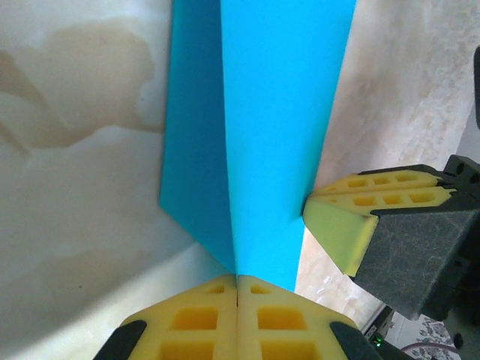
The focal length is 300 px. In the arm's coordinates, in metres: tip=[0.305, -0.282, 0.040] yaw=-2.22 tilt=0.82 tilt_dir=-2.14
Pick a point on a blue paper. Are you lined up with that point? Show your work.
Blue paper: at (253, 79)
Going straight down, the gripper lands at: (188, 256)
Error right in the image ≈ 0.018 m
Error up in the image ≈ 0.063 m
Image right, in the arm's axes = (cos(yaw), sin(yaw)) = (cos(-2.22), sin(-2.22)) = (-0.605, -0.797)
Image up, in the arm's axes = (-sin(yaw), cos(yaw)) = (0.797, -0.605)
Move = error right · image right + error up · image up = 0.018 · (-0.605, -0.797) + 0.063 · (0.797, -0.605) = (0.039, -0.052) m
Goal = tip + move = (0.305, -0.282) + (0.039, -0.052) = (0.344, -0.334) m
Length of the move = √(0.039² + (-0.052)²) = 0.065 m
Lined up (within 0.02 m)? 0.065 ≥ 0.02, so no
